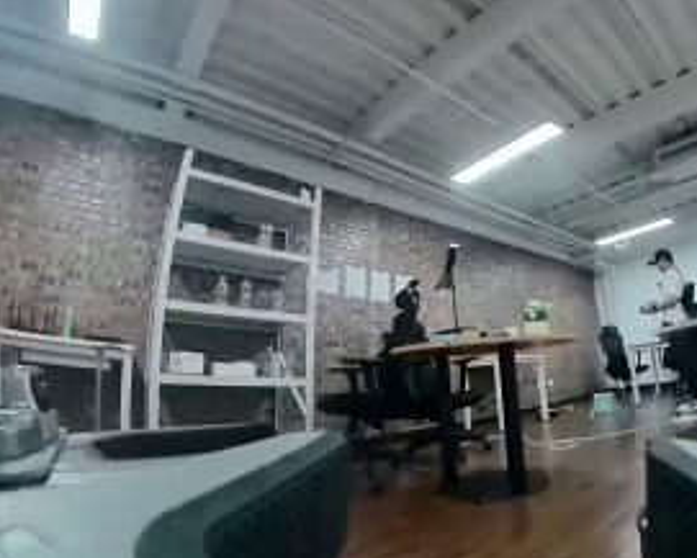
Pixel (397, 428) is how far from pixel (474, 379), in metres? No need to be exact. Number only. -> 1.09
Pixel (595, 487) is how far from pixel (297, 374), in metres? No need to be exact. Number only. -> 2.35
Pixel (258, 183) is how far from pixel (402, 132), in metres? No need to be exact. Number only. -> 1.44
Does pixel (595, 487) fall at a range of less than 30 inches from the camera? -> No
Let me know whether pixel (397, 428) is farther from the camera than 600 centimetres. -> No
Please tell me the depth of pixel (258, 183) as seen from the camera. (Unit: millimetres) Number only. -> 3528
